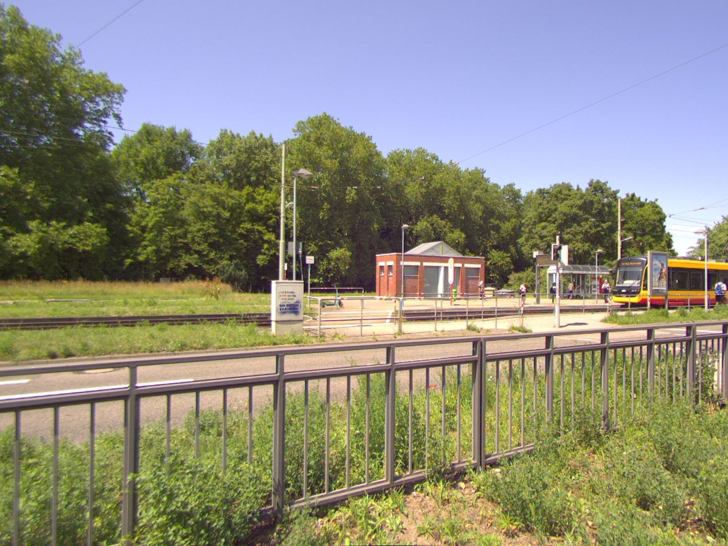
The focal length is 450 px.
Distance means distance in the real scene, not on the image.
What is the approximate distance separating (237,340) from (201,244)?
131ft

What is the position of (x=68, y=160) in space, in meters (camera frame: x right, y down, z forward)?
(-25.94, -9.54, 41.17)

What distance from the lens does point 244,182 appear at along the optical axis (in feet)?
204

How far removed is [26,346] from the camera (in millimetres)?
8849

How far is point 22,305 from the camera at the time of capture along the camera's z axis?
17.5 m

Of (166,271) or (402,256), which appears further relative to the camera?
(166,271)

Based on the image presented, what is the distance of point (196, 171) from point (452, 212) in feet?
123

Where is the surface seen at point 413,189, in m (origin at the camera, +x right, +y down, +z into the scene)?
(7.62, -12.21, 67.72)

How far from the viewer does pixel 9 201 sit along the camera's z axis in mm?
35836

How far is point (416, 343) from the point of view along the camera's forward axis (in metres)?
11.4

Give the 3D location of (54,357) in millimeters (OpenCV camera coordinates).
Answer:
(-5849, 1538, 8826)

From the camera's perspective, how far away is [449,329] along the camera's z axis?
43.8ft

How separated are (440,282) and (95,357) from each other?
2771 cm

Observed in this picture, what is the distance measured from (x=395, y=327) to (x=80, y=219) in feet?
118

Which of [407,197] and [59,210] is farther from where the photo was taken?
[407,197]

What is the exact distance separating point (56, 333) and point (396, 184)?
59.3 metres

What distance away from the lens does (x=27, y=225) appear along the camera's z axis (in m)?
38.7

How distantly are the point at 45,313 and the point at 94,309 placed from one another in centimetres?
149

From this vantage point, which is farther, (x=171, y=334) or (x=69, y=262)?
(x=69, y=262)

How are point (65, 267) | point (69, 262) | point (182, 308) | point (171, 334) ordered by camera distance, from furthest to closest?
1. point (65, 267)
2. point (69, 262)
3. point (182, 308)
4. point (171, 334)

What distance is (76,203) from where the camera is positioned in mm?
39359

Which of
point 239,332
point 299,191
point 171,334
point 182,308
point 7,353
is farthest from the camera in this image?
point 299,191

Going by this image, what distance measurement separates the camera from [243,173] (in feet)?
192
